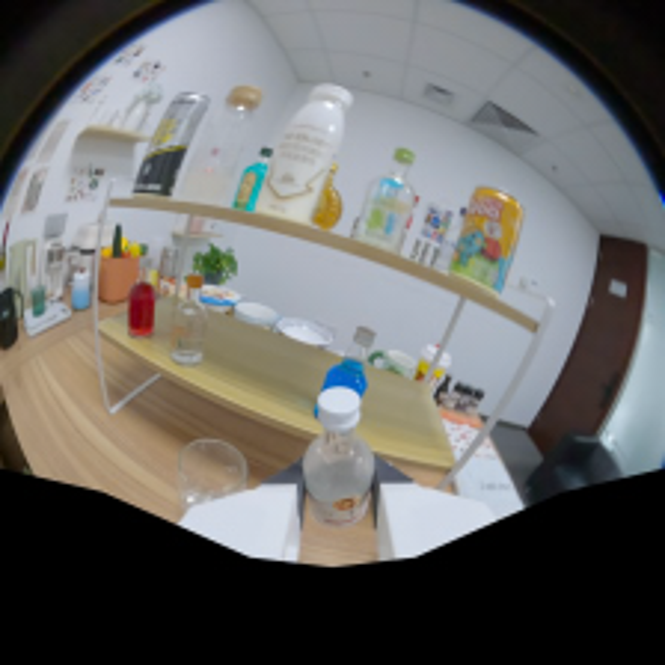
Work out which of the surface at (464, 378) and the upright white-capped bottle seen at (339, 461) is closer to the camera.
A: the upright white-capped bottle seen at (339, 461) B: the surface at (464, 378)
A
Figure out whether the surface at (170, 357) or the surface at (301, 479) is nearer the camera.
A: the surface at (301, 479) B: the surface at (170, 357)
A
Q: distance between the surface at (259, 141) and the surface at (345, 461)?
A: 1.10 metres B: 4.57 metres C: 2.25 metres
C
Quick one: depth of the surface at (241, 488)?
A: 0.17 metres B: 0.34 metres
A
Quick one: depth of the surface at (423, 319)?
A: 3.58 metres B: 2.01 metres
B
